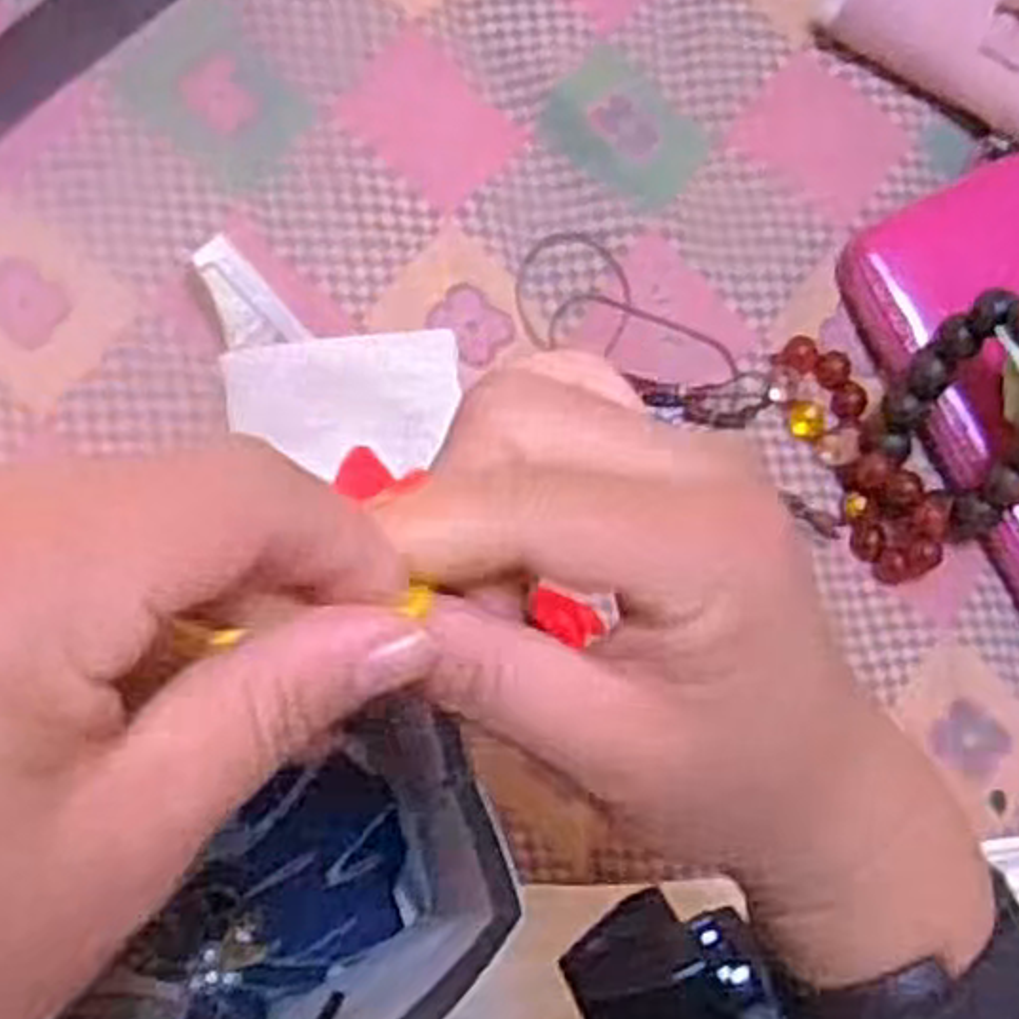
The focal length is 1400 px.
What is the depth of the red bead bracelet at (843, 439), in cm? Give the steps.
Edge pixels: (782, 348), (924, 577)
True span ~ 10.1 cm
Span in the image = sqrt((924 - 782)**2 + (577 - 348)**2) = 269 px
Depth = focal length * true span / span in the image = 1400 * 10.1 / 269 = 52.6 cm
